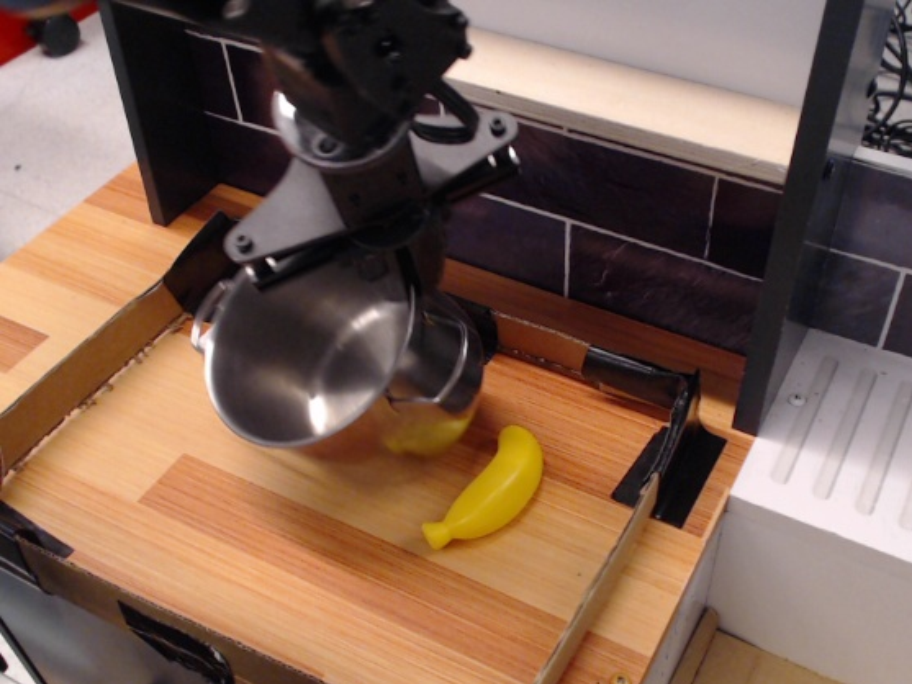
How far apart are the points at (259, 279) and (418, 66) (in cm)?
11.1
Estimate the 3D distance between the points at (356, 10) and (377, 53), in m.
0.03
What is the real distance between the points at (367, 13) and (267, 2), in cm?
2.9
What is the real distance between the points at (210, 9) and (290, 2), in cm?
1.9
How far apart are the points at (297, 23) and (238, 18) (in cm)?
1.8
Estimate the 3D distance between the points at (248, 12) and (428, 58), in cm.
6.9
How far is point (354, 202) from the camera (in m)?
0.31
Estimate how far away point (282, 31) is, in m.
0.21
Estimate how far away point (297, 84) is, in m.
0.26
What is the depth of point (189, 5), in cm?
18.9
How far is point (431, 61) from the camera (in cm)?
26.2
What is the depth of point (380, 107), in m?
0.25
